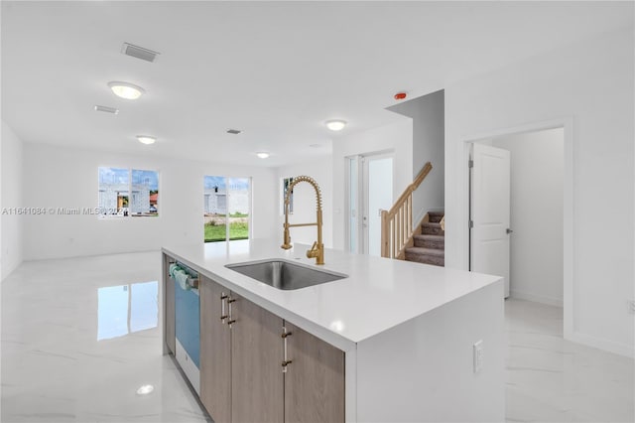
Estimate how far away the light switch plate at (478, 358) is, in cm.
125.3
